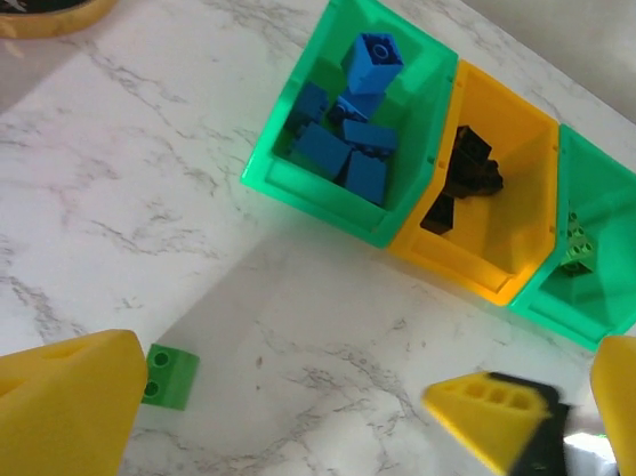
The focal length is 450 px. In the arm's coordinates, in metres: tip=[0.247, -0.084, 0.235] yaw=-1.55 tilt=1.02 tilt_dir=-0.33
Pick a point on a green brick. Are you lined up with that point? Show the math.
Green brick: pixel (169, 377)
Where the gripper would land if lowered straight down: (195, 390)
Offset right in the picture ≈ -0.020 m
Offset up in the picture ≈ 0.005 m
Picture right, in the arm's axes = (cos(yaw), sin(yaw)) = (cos(-1.55), sin(-1.55)) = (0.021, -1.000)
Picture up, in the arm's axes = (-sin(yaw), cos(yaw)) = (1.000, 0.021)
Move = offset right · picture right + offset up · picture up = -0.020 · (0.021, -1.000) + 0.005 · (1.000, 0.021) = (0.005, 0.020) m
New position = tip + move = (0.247, -0.084) + (0.005, 0.020) = (0.252, -0.064) m
Length of the move = √(0.005² + 0.020²) = 0.021 m
Lined up (within 0.02 m)? 0.021 ≥ 0.02, so no
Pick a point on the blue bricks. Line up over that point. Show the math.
Blue bricks: pixel (343, 145)
Where the gripper would land if lowered straight down: (195, 390)
Offset right in the picture ≈ 0.079 m
Offset up in the picture ≈ 0.183 m
Picture right, in the arm's axes = (cos(yaw), sin(yaw)) = (cos(-1.55), sin(-1.55)) = (0.021, -1.000)
Picture up, in the arm's axes = (-sin(yaw), cos(yaw)) = (1.000, 0.021)
Move = offset right · picture right + offset up · picture up = 0.079 · (0.021, -1.000) + 0.183 · (1.000, 0.021) = (0.185, -0.075) m
New position = tip + move = (0.247, -0.084) + (0.185, -0.075) = (0.432, -0.159) m
Length of the move = √(0.185² + (-0.075)²) = 0.200 m
Lined up before the move (within 0.02 m)? 0.200 ≥ 0.02, so no
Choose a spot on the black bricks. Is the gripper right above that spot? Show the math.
Black bricks: pixel (466, 174)
Where the gripper would land if lowered straight down: (195, 390)
Offset right in the picture ≈ 0.199 m
Offset up in the picture ≈ 0.187 m
Picture right, in the arm's axes = (cos(yaw), sin(yaw)) = (cos(-1.55), sin(-1.55)) = (0.021, -1.000)
Picture up, in the arm's axes = (-sin(yaw), cos(yaw)) = (1.000, 0.021)
Move = offset right · picture right + offset up · picture up = 0.199 · (0.021, -1.000) + 0.187 · (1.000, 0.021) = (0.191, -0.195) m
New position = tip + move = (0.247, -0.084) + (0.191, -0.195) = (0.438, -0.279) m
Length of the move = √(0.191² + (-0.195)²) = 0.273 m
Lined up (within 0.02 m)? 0.273 ≥ 0.02, so no
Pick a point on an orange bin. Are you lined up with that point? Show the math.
Orange bin: pixel (507, 115)
Where the gripper would land if lowered straight down: (195, 390)
Offset right in the picture ≈ 0.234 m
Offset up in the picture ≈ 0.247 m
Picture right, in the arm's axes = (cos(yaw), sin(yaw)) = (cos(-1.55), sin(-1.55)) = (0.021, -1.000)
Picture up, in the arm's axes = (-sin(yaw), cos(yaw)) = (1.000, 0.021)
Move = offset right · picture right + offset up · picture up = 0.234 · (0.021, -1.000) + 0.247 · (1.000, 0.021) = (0.252, -0.229) m
New position = tip + move = (0.247, -0.084) + (0.252, -0.229) = (0.499, -0.313) m
Length of the move = √(0.252² + (-0.229)²) = 0.341 m
Lined up (within 0.02 m)? 0.341 ≥ 0.02, so no
